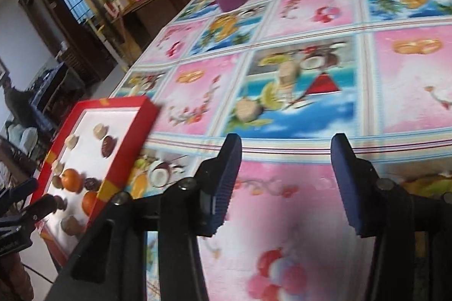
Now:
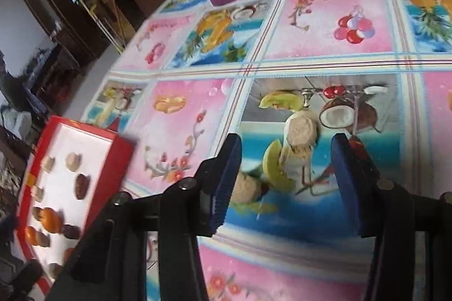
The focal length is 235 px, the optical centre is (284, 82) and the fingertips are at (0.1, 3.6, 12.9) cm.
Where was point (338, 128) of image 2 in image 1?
[312, 69]
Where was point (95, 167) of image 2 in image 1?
[122, 130]
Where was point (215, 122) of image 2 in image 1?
[227, 80]
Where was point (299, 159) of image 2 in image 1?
[285, 90]
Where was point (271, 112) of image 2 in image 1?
[267, 67]
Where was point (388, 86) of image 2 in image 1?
[347, 42]
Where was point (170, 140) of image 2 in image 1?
[191, 98]
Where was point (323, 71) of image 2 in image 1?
[303, 40]
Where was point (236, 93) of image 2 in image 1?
[242, 61]
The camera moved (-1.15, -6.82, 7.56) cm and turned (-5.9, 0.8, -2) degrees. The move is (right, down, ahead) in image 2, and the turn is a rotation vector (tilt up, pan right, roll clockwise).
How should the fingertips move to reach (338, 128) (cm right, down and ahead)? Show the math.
Same point in image 1: (312, 69)
Lens distortion: small
Without the rotation = (312, 69) rotated by (5.9, -0.8, 2) degrees = (310, 45)
Shift in y = 45 - 128 = -83 px
Pixels from centre = 45 - 82 = -37 px
Depth = (focal length × move down - pixels from centre × move ahead) / shift = (235 × (-6.82) - (-37) × 7.56) / (-83) = (-1602.7 - (-279.72)) / (-83) = -1322.98 / (-83) = 15.9 cm
Right of the camera ≈ 3.7 cm
Down from the camera ≈ 3.3 cm
From the fingertips = (right, down, depth) - fingertips = (3.7, 3.3, 15.9) - (0.1, 3.6, 12.9) = (3.6, -0.3, 3.0) cm
Between the fingers? no
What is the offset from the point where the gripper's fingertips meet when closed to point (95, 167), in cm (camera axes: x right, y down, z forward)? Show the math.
Same point in image 1: (122, 130)
Lens distortion: too large to triangulate
Depth by eye ≈ 19.8 cm
Right of the camera ≈ -22.6 cm
Down from the camera ≈ 10.2 cm
From the fingertips = (right, down, depth) - fingertips = (-22.6, 10.2, 19.8) - (0.1, 3.6, 12.9) = (-22.7, 6.6, 6.9) cm
Between the fingers? no
